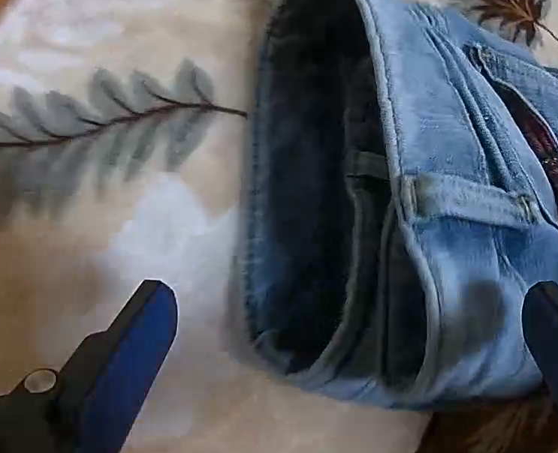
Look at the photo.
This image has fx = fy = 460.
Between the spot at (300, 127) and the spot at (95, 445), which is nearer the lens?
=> The spot at (95, 445).
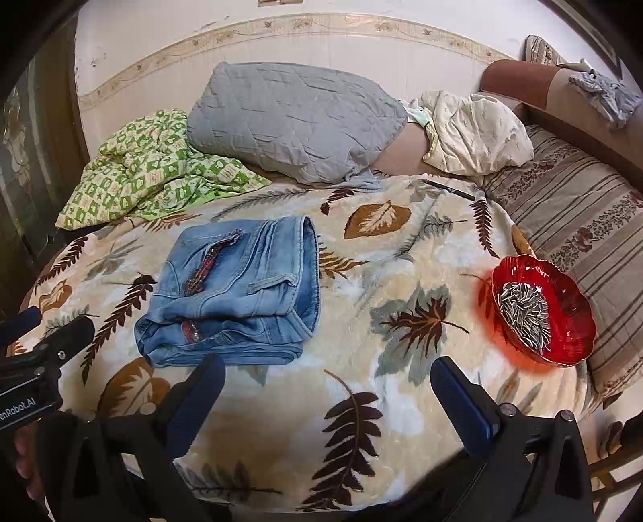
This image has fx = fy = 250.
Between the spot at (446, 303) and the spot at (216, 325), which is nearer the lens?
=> The spot at (216, 325).
